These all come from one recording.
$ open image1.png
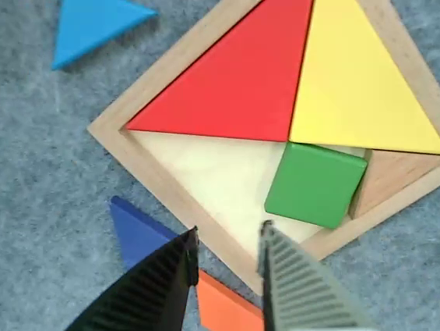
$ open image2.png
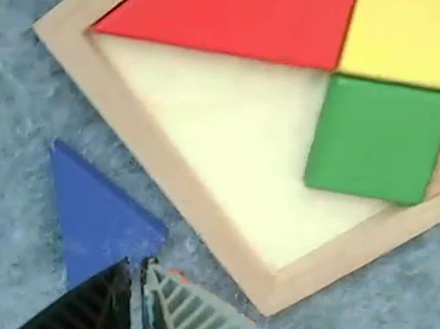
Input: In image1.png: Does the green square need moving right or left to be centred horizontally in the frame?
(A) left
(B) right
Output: (A)
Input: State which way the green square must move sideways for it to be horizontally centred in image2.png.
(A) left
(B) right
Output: (A)
